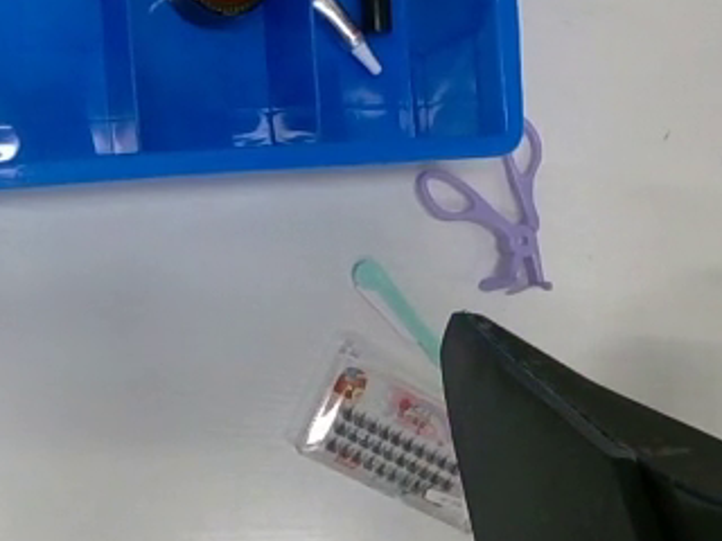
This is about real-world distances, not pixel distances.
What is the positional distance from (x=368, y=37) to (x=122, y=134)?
14.5cm

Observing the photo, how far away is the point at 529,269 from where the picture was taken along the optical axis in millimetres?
520

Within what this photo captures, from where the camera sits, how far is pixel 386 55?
0.470 m

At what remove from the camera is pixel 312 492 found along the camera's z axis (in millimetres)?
469

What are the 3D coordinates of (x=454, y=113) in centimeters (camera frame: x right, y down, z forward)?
(4.5, -7.8, 44.6)

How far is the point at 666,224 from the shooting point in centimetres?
56.4

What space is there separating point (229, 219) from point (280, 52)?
0.086 metres

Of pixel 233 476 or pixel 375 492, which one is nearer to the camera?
pixel 233 476

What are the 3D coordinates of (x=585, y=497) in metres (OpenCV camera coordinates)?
(0.022, 0.023, 0.095)

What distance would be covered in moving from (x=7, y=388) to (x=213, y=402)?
0.331 ft

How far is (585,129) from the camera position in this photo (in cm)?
53.4

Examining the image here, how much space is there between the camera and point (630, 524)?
3.33 inches

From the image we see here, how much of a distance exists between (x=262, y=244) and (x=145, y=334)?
0.245 feet

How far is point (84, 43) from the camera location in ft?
1.320

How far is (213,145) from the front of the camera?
430mm

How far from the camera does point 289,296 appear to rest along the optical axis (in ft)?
1.502

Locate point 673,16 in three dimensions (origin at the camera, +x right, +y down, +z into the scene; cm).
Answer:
(18.7, -15.4, 55.8)

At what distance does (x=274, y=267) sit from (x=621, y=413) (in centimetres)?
35.8

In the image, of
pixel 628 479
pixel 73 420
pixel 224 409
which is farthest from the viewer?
pixel 224 409

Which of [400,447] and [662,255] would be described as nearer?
[400,447]

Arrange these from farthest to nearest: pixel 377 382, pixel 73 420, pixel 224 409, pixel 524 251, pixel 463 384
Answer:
pixel 524 251, pixel 377 382, pixel 224 409, pixel 73 420, pixel 463 384

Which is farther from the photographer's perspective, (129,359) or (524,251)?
(524,251)

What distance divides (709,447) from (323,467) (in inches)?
15.35
